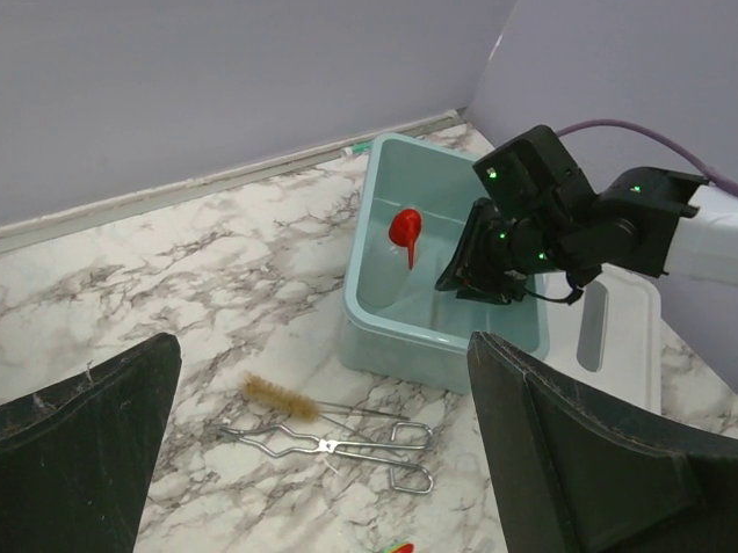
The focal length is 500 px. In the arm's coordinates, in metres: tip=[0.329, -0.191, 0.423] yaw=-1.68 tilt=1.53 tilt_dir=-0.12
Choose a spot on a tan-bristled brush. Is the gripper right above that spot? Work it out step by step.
Tan-bristled brush: pixel (258, 390)
Spot straight below the gripper: below the picture
Error right in the picture ≈ -0.007 m
Error up in the picture ≈ 0.160 m
Picture right, in the arm's axes = (cos(yaw), sin(yaw)) = (cos(-1.68), sin(-1.68)) = (-0.109, -0.994)
Picture up, in the arm's axes = (-sin(yaw), cos(yaw)) = (0.994, -0.109)
Move = error right * picture right + error up * picture up = -0.007 * (-0.109, -0.994) + 0.160 * (0.994, -0.109) = (0.160, -0.010) m
Goal = tip + move = (0.329, -0.191) + (0.160, -0.010) = (0.489, -0.201) m
Distance to move = sqrt(0.160^2 + (-0.010)^2) = 0.160 m
Lined up (within 0.02 m)? 0.160 >= 0.02, so no
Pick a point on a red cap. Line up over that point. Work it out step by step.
Red cap: pixel (405, 227)
Spot straight below the gripper: below the picture
Error right in the picture ≈ 0.130 m
Error up in the picture ≈ 0.310 m
Picture right, in the arm's axes = (cos(yaw), sin(yaw)) = (cos(-1.68), sin(-1.68)) = (-0.109, -0.994)
Picture up, in the arm's axes = (-sin(yaw), cos(yaw)) = (0.994, -0.109)
Move = error right * picture right + error up * picture up = 0.130 * (-0.109, -0.994) + 0.310 * (0.994, -0.109) = (0.294, -0.163) m
Goal = tip + move = (0.329, -0.191) + (0.294, -0.163) = (0.623, -0.354) m
Distance to move = sqrt(0.294^2 + (-0.163)^2) = 0.336 m
Already lined up (within 0.02 m)? 0.336 >= 0.02, so no
